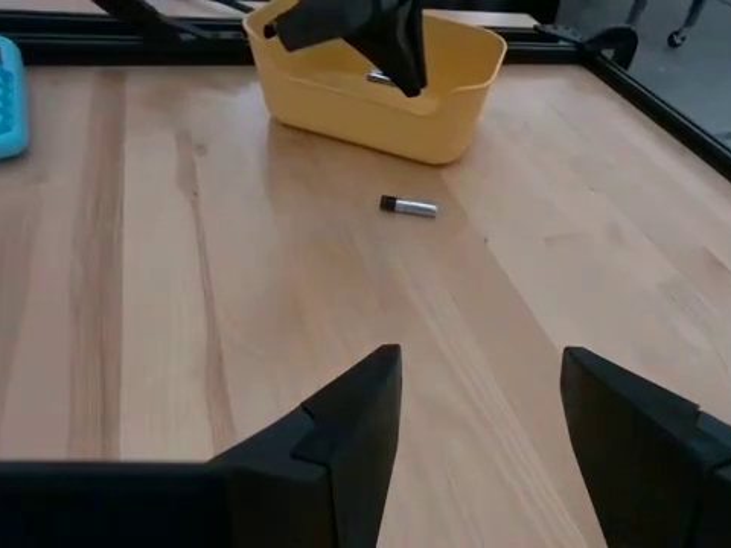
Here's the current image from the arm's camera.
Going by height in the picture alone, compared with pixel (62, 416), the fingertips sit higher.
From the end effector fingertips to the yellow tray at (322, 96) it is 13in.
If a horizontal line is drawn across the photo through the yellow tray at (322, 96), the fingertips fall below it.
